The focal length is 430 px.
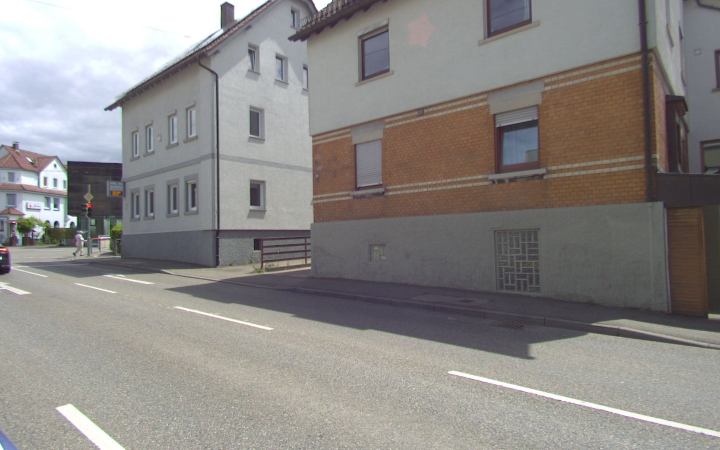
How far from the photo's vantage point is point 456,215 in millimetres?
10146

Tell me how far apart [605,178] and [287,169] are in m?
14.1

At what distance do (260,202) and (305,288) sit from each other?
923 cm

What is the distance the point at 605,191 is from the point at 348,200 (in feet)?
21.0

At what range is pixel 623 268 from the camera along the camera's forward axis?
807 cm

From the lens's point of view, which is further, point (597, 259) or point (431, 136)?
point (431, 136)

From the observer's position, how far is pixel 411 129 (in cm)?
1104

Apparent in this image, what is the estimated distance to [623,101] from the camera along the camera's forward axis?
8.16m

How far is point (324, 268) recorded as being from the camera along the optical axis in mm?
12814

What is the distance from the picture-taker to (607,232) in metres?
8.22

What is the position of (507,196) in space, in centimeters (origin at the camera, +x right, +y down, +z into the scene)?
(316, -60, 948)

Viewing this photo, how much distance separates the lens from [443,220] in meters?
10.3

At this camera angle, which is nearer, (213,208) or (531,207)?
(531,207)

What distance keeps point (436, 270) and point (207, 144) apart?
36.3ft

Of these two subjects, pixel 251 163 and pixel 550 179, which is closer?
pixel 550 179

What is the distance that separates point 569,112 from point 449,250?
3737 millimetres

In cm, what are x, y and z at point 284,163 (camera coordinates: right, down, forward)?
(-351, -280, 1980)

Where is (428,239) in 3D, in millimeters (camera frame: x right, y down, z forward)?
(1660, 355, 10616)

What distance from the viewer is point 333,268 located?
1259 cm

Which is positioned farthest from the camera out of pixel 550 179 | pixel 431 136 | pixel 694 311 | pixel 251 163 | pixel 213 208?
pixel 251 163

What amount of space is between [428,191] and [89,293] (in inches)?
340

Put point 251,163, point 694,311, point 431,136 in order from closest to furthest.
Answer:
point 694,311
point 431,136
point 251,163

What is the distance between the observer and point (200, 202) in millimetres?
17305
